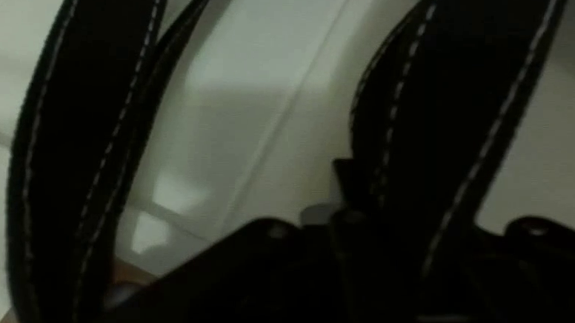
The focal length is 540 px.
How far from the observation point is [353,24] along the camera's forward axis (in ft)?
1.005

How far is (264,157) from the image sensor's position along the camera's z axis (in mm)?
261

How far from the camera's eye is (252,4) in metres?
0.300

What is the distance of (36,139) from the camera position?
0.130 metres

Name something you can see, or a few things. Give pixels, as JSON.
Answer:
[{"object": "end peg", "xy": [124, 295]}]

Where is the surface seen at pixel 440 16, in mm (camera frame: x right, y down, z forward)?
(32, -31, 116)

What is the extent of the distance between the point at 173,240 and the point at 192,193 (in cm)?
2.6

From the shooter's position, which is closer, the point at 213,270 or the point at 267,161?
the point at 213,270

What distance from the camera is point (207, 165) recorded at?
0.254 meters

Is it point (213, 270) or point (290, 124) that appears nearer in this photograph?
point (213, 270)

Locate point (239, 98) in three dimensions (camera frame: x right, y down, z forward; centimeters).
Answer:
(-2.4, -3.2, 27.4)

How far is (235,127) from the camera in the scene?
0.266m

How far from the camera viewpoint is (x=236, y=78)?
0.279m

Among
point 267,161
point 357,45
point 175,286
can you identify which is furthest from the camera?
point 357,45

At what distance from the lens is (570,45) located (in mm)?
350

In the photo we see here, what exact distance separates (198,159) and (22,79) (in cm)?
9.3

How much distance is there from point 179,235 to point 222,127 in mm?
61

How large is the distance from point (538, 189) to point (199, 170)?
0.569ft
